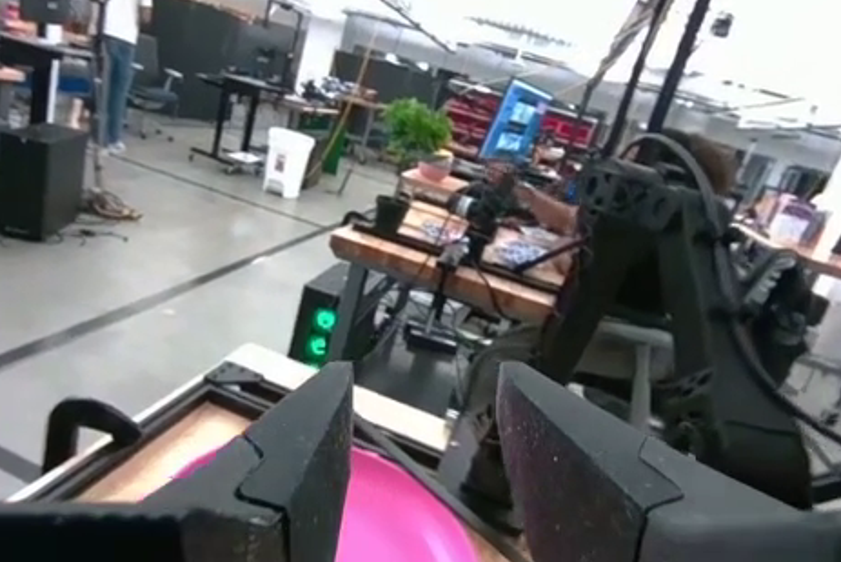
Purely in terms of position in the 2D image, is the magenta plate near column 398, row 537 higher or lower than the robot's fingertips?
lower
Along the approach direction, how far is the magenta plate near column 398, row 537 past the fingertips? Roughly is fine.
0.22 m
